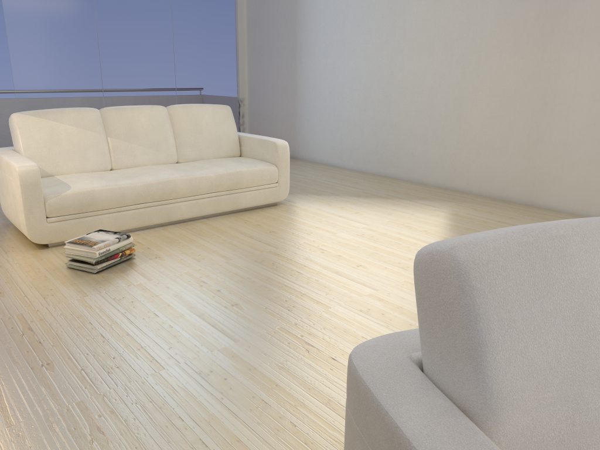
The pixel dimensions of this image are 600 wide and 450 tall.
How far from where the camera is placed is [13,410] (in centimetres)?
180

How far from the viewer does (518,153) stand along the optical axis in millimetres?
4706

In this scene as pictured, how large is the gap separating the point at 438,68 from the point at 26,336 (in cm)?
439

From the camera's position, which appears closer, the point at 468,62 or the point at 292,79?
the point at 468,62

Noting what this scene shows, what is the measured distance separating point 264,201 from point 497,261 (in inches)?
144

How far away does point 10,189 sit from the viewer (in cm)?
346

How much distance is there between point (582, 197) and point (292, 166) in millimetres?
3369

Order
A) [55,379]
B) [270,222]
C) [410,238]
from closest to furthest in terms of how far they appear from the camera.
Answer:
[55,379] → [410,238] → [270,222]

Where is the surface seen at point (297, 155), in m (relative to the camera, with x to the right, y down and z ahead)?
(-0.03, -0.95, 7.13)

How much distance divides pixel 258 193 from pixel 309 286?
1724 millimetres

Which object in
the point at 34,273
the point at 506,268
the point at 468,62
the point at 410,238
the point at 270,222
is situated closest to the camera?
the point at 506,268

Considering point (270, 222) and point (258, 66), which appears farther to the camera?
point (258, 66)

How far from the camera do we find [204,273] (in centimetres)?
304

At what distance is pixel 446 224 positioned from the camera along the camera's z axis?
161 inches

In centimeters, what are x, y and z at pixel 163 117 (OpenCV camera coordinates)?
(-117, -92, 443)

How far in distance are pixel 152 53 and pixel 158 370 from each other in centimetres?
568

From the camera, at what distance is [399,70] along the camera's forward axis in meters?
5.56

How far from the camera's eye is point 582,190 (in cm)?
433

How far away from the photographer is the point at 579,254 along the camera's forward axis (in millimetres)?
947

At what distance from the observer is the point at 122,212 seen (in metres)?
3.71

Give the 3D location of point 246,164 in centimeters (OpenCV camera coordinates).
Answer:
(-45, -51, 440)

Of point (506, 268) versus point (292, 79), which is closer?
point (506, 268)

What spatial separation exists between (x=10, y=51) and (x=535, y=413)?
648 centimetres
